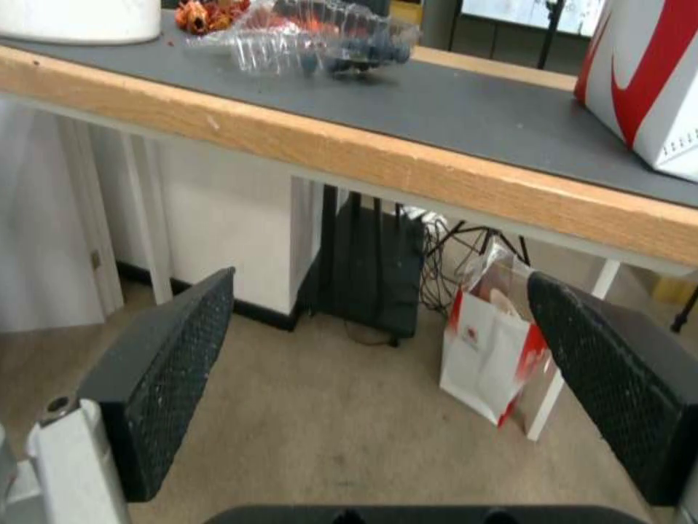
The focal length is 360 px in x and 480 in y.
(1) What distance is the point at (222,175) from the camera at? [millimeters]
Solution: Approximately 1107mm.
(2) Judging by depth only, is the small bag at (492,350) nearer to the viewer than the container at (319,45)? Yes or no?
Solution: no
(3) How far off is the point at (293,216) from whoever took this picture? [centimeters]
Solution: Somewhere near 114.3cm.
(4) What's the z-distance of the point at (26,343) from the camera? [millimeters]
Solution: It's about 1123mm away.
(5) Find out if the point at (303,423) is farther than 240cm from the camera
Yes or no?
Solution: no
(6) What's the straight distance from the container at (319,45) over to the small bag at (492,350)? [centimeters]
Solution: About 87.3cm.
